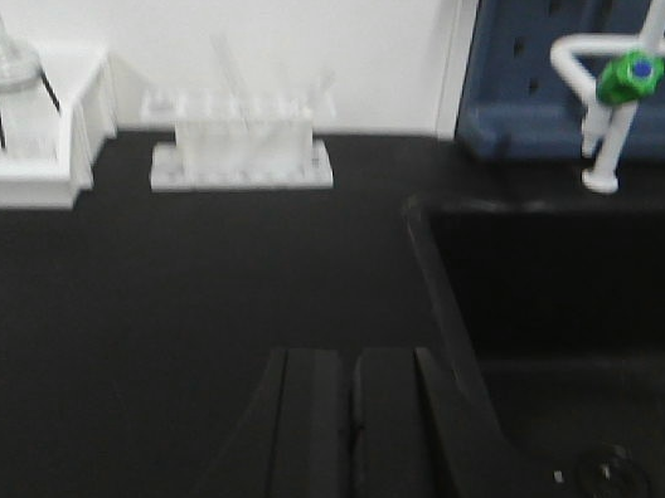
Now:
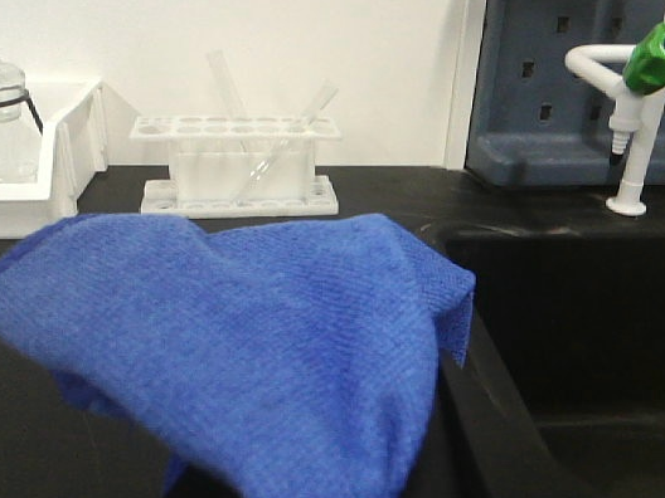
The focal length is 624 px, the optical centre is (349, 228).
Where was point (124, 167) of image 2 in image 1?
[133, 134]
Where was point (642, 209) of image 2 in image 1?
[615, 184]
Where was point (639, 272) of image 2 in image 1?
[605, 245]
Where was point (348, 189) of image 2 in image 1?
[343, 160]
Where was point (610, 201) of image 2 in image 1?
[585, 175]
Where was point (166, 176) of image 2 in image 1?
[173, 143]
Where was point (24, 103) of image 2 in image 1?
[40, 80]
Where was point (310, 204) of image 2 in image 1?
[308, 177]
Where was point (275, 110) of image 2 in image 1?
[275, 78]
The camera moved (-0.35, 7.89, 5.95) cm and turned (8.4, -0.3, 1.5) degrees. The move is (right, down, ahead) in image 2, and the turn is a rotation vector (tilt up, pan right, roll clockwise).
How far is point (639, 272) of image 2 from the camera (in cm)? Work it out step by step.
Match in image 1: (605, 245)
Lens distortion: small
Without the rotation = (605, 245) rotated by (-8.4, 0.3, -1.5) degrees = (614, 331)
Parallax in y = 331 - 272 = 59 px
Pixels from centre = 331 - 228 = 103 px
Depth = (focal length * move down - pixels from centre * move ahead) / parallax = (624 * 7.89 - 103 * 5.95) / 59 = (4923.36 - 612.85) / 59 = 4310.51 / 59 = 73.1 cm
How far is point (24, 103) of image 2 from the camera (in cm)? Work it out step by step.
Match in image 1: (40, 80)
Lens distortion: small
Without the rotation = (40, 80) rotated by (-8.4, 0.3, -1.5) degrees = (48, 182)
Parallax in y = 182 - 103 = 79 px
Pixels from centre = 182 - 228 = -46 px
Depth = (focal length * move down - pixels from centre * move ahead) / parallax = (624 * 7.89 - (-46) * 5.95) / 79 = (4923.36 - (-273.7)) / 79 = 5197.06 / 79 = 65.8 cm
